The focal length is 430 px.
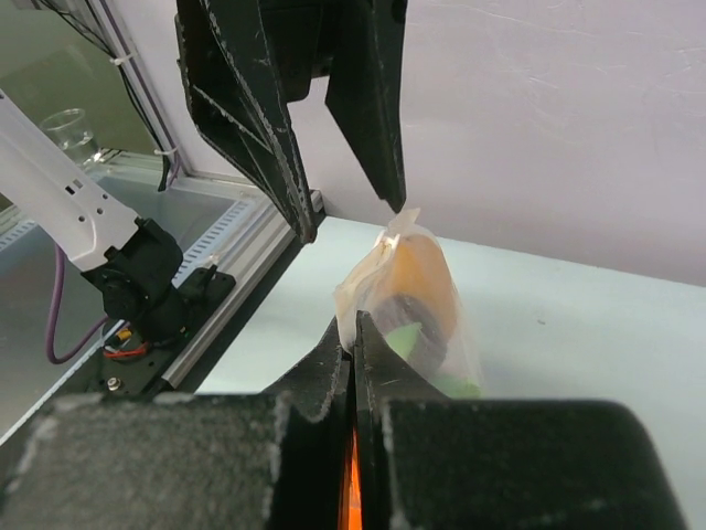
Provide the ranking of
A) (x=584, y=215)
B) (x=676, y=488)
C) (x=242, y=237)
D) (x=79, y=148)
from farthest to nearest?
(x=79, y=148)
(x=242, y=237)
(x=584, y=215)
(x=676, y=488)

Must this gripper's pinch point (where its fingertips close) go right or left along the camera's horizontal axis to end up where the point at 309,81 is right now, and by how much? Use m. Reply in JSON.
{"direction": "left", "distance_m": 0.023}

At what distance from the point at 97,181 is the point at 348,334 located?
90.5 cm

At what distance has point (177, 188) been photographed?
2.556 ft

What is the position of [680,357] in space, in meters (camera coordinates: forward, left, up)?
(0.421, -0.318, -0.088)

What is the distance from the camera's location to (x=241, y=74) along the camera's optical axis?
0.153 m

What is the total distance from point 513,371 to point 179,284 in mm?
439

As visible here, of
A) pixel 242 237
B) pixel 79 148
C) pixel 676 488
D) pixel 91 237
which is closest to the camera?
pixel 676 488

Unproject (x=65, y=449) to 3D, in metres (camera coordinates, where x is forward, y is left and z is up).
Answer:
(0.032, 0.022, -0.014)

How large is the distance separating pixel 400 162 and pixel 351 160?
1.500 feet

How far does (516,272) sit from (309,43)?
0.409 m

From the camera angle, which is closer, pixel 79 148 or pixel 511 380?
pixel 511 380

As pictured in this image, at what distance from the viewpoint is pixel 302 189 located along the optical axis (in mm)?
171

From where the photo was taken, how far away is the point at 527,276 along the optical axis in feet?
1.715

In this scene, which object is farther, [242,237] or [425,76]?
[242,237]

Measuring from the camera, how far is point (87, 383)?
48.7cm

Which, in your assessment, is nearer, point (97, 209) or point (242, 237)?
point (97, 209)

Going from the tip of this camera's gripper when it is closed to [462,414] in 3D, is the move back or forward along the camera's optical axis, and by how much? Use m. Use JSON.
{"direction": "back", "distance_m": 0.116}

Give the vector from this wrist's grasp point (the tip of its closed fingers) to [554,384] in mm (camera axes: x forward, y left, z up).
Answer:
(270, -193, -98)

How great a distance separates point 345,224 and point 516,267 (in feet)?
0.813

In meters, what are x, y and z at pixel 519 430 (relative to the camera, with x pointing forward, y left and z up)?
(0.033, -0.012, -0.012)

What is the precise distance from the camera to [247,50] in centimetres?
15.2

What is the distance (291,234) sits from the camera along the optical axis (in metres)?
0.650

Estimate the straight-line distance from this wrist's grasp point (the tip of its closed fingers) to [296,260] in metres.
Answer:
0.460

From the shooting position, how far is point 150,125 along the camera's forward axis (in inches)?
29.06

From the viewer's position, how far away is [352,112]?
0.203 metres

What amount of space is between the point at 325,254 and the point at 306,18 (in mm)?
419
